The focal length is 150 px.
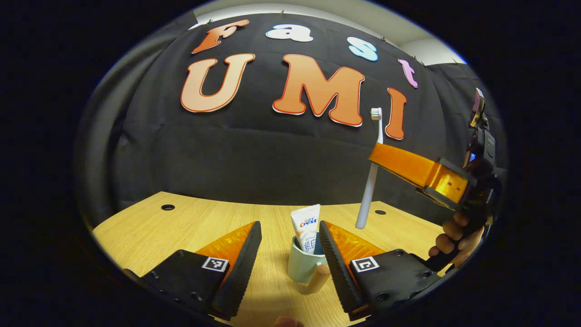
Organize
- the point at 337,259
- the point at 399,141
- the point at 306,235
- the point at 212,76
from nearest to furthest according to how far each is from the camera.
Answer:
1. the point at 337,259
2. the point at 306,235
3. the point at 212,76
4. the point at 399,141

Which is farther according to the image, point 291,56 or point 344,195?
point 344,195

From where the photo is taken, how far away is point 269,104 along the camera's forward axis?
1.638 ft

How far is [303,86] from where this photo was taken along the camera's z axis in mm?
491

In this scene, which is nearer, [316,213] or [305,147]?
[316,213]

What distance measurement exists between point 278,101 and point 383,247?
0.67 metres

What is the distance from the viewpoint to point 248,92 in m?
0.48

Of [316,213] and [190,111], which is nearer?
[316,213]

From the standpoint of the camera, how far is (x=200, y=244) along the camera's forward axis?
273mm

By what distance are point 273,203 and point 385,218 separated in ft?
1.68

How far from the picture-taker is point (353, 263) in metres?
0.06

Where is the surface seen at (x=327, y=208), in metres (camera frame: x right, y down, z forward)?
(0.172, 0.219, 0.624)

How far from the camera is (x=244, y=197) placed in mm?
581

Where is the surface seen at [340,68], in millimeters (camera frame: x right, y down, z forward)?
(227, -502, 491)

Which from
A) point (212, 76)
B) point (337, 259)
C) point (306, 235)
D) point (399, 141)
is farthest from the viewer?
point (399, 141)

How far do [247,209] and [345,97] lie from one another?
0.67m

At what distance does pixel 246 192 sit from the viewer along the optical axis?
57.7 cm

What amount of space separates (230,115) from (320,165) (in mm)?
430

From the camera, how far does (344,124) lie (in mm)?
556

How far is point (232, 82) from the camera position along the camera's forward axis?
455mm

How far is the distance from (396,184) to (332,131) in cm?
54.6

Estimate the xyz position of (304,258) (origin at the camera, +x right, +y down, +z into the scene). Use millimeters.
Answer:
(23, 164, 184)

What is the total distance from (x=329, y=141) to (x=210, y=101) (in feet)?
1.71
